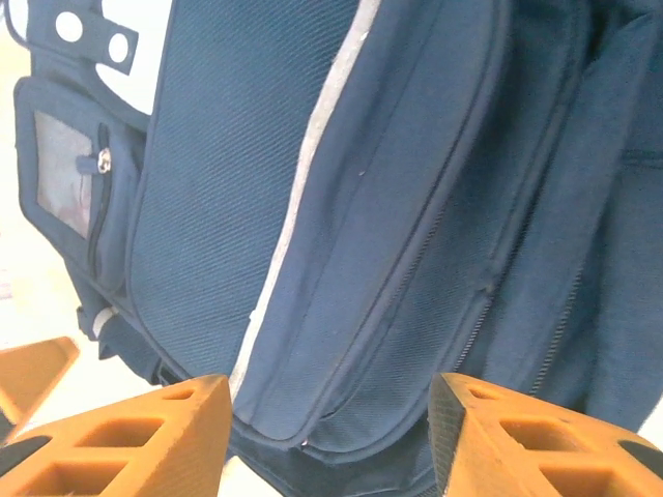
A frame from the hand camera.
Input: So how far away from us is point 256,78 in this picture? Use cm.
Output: about 16.9 cm
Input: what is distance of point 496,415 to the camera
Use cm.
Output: about 7.1 cm
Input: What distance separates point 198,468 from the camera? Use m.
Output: about 0.073 m
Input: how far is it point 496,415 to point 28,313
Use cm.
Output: about 72.1 cm
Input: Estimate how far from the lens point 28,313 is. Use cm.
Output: about 60.5 cm
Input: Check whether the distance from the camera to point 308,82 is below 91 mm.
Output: no
